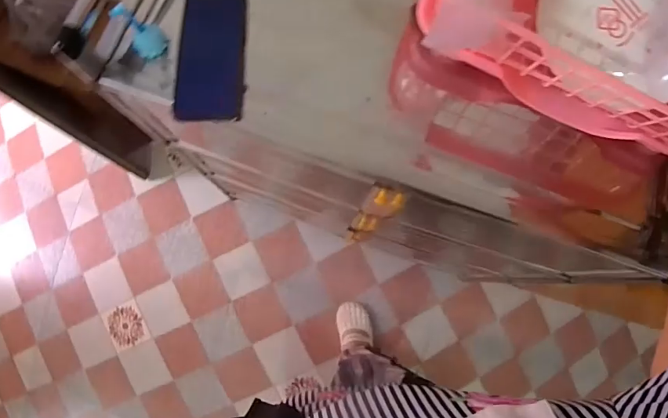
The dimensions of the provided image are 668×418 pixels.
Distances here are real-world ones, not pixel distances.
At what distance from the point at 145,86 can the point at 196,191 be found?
89.3 cm

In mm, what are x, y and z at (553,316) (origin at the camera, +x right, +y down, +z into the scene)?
(730, 369, 1469)

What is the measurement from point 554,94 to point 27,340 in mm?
1672

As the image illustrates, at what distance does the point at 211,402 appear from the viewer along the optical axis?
1.38 meters

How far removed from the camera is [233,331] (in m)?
1.41

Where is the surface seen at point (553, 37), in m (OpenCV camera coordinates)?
(0.242, -0.187, 0.467)

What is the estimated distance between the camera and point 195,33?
50.7cm

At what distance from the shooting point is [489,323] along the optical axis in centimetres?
143.9

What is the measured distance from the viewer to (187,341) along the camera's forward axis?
1400 mm

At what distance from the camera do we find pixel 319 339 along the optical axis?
1438 mm

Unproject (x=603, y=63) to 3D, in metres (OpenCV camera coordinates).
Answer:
(0.310, -0.163, 0.474)

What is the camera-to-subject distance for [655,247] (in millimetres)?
577

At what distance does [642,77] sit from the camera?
1.449 feet

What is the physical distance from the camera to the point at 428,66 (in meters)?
0.55
